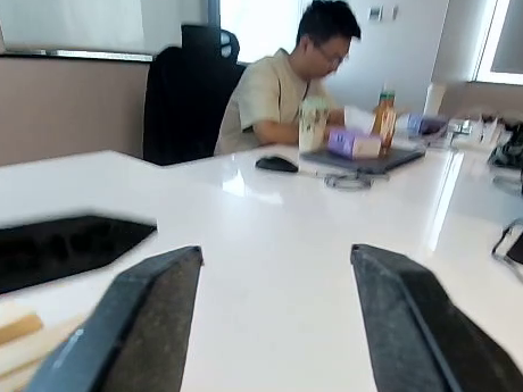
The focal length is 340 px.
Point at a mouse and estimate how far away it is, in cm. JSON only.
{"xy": [279, 164], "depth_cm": 81.9}
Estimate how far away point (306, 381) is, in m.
0.288
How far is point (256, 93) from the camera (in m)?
1.156
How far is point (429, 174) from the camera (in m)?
0.875
